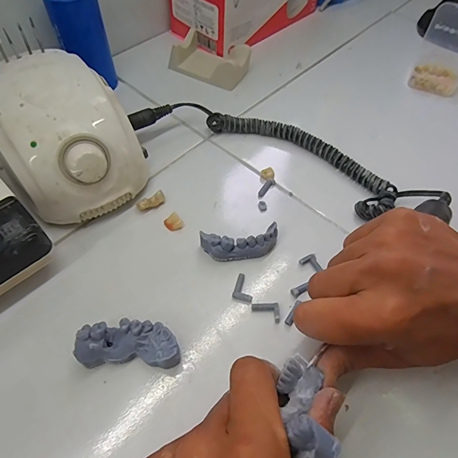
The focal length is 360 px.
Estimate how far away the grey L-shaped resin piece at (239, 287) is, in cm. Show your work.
Edge pixels: (242, 273), (242, 302)
Real span ~ 2.3 cm
Span in the image = 302 - 273 = 29 px
Depth = focal length * real span / span in the image = 360 * 2.3 / 29 = 28.6 cm
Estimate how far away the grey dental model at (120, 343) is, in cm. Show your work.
Edge pixels: (74, 342), (178, 343)
Real span ~ 7.1 cm
Span in the image = sqrt((178 - 74)**2 + (343 - 342)**2) = 104 px
Depth = focal length * real span / span in the image = 360 * 7.1 / 104 = 24.6 cm
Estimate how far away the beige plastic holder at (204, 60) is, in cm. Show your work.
Edge pixels: (171, 48), (247, 71)
Real span ~ 9.6 cm
Span in the image = sqrt((247 - 171)**2 + (71 - 48)**2) = 79 px
Depth = focal length * real span / span in the image = 360 * 9.6 / 79 = 43.7 cm
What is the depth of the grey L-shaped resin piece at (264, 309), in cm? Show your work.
Edge pixels: (251, 310), (279, 310)
Real span ~ 2.1 cm
Span in the image = 279 - 251 = 28 px
Depth = focal length * real span / span in the image = 360 * 2.1 / 28 = 27.0 cm
